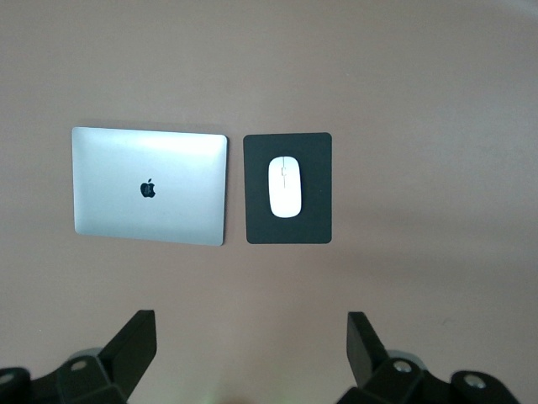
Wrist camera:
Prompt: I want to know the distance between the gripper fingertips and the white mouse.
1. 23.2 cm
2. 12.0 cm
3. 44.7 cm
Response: 3. 44.7 cm

